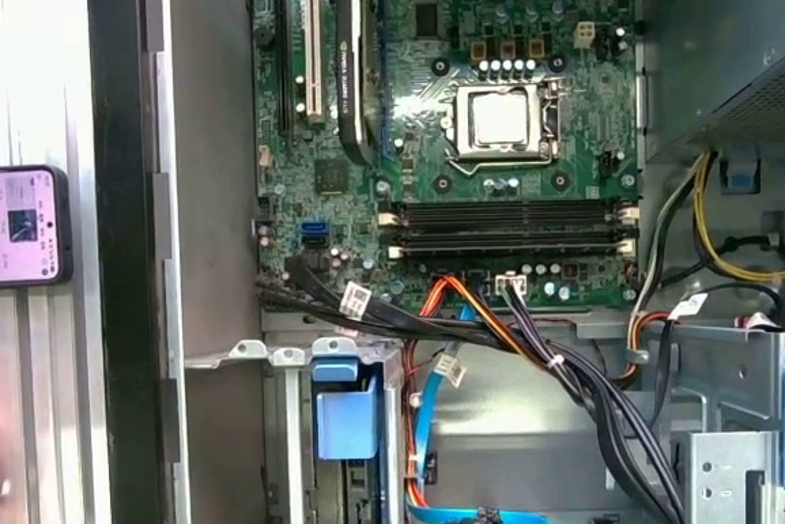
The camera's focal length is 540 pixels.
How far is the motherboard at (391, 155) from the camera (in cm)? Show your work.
Actual size ≈ 24.2 cm
Edges: (257, 155), (636, 155)
Size in pixels = 636 - 257 = 379 px
Depth = focal length × actual size / size in pixels = 540 × 24.2 / 379 = 34.5 cm
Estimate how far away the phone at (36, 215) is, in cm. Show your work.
Actual size ≈ 7.9 cm
Edges: (36, 166), (36, 285)
Size in pixels = 285 - 166 = 119 px
Depth = focal length × actual size / size in pixels = 540 × 7.9 / 119 = 35.8 cm
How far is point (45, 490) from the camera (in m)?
0.38
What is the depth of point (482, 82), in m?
0.34
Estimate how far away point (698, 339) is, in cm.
26.5
